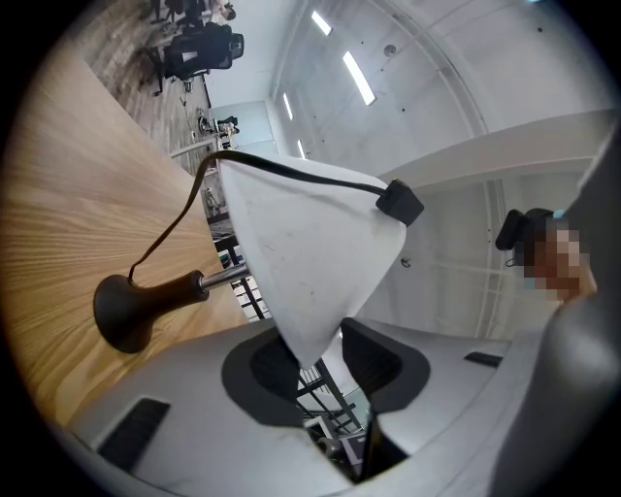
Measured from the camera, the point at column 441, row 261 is 211.7 cm away.
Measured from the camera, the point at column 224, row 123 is 340.6 cm away.
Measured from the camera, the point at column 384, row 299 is 392.4 cm away.
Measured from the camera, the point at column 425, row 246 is 236.4 cm away.
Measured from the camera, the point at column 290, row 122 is 500.8 cm away.
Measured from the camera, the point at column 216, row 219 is 69.1 cm away.
